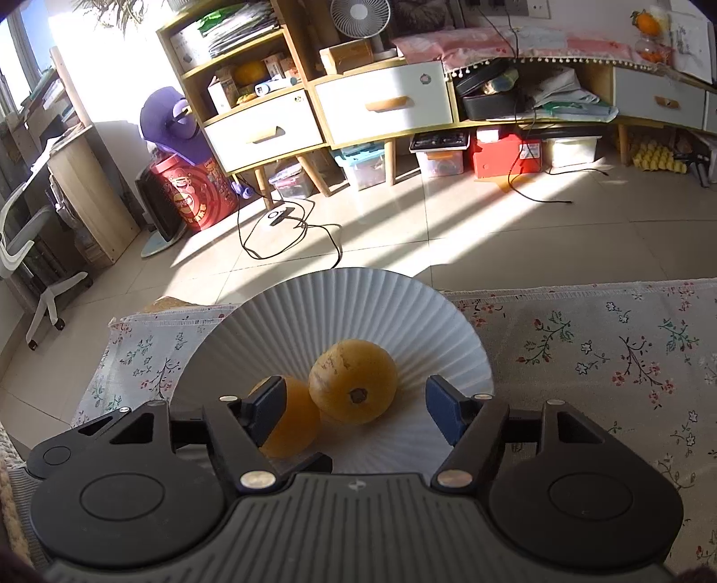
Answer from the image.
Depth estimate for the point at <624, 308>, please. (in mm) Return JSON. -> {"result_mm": 195}
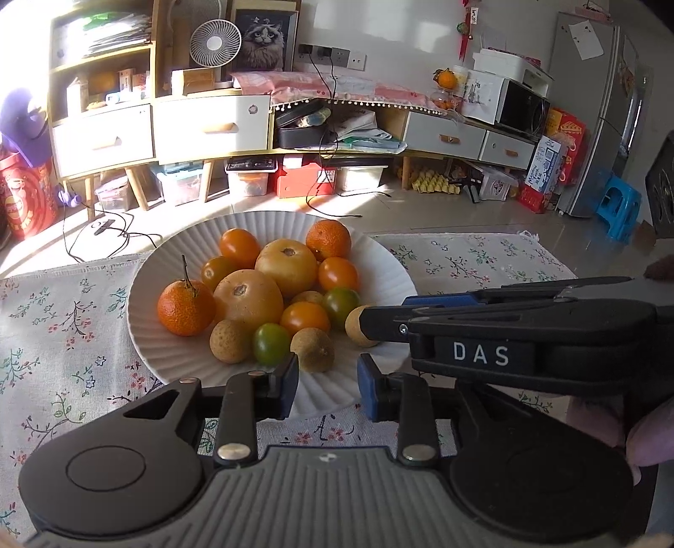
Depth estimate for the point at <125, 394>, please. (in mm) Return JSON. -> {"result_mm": 163}
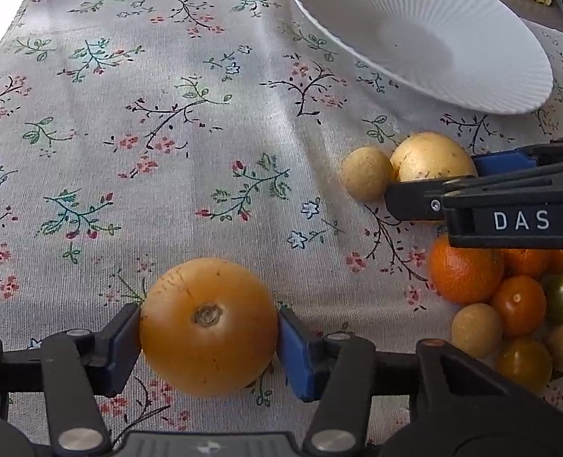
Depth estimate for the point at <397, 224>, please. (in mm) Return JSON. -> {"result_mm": 215}
